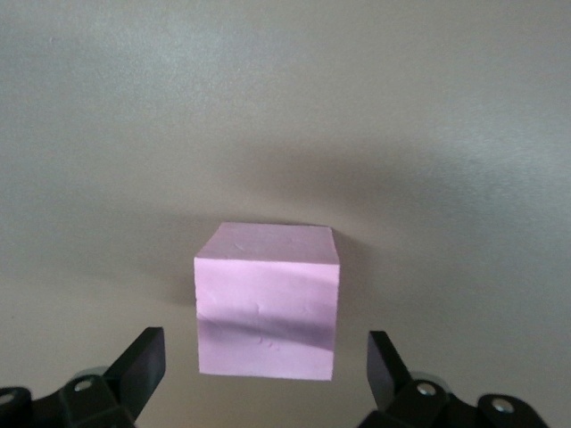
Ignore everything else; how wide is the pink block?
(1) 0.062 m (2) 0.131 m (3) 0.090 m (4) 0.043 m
1
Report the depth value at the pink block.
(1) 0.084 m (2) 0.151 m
2
